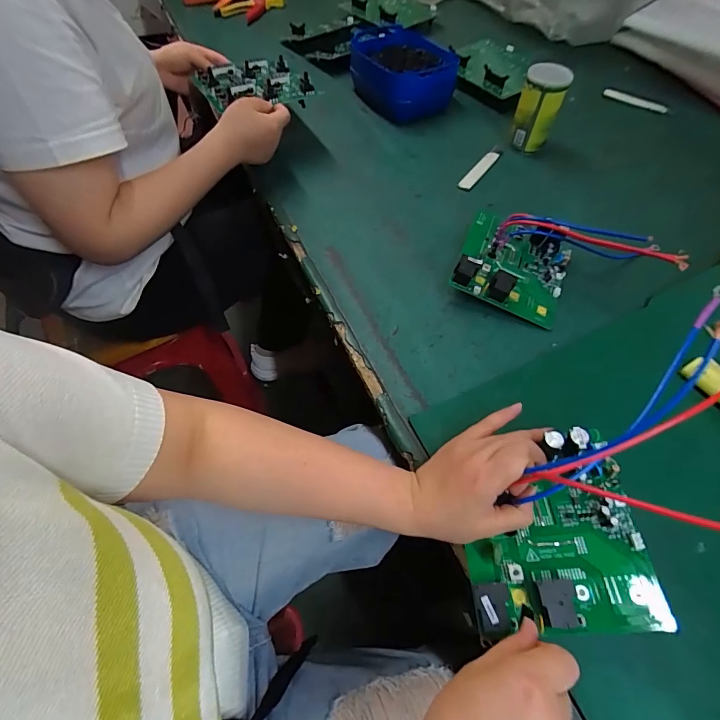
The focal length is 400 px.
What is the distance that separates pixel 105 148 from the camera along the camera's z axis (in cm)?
43.8

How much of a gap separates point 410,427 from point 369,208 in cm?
35.7

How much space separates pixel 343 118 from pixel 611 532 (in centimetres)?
79.2

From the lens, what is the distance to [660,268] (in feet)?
1.763

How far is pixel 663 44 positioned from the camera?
758 mm

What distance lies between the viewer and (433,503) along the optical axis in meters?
0.331

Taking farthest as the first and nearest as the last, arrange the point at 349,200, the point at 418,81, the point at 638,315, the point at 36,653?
1. the point at 418,81
2. the point at 349,200
3. the point at 638,315
4. the point at 36,653

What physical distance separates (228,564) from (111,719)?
0.850 ft

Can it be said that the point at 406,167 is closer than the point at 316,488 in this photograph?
No

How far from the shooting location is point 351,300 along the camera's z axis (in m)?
0.519

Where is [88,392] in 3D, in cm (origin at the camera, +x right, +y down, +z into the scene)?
(-16.2, 1.9, 23.7)

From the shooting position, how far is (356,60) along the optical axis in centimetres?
73.7

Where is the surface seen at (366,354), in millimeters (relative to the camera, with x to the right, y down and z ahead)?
(7, -6, 469)

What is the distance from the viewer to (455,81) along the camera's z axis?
0.760m

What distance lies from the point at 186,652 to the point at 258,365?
0.826m

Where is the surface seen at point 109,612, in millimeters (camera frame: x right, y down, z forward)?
(-120, 121, 190)

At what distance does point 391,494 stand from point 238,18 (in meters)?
1.220

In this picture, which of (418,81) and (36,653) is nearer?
(36,653)

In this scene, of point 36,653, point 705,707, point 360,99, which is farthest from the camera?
point 360,99

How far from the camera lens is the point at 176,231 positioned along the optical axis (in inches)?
25.18

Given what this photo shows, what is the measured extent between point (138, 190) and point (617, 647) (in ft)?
2.285

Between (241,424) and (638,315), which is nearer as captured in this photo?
(241,424)

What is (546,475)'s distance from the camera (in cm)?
30.8
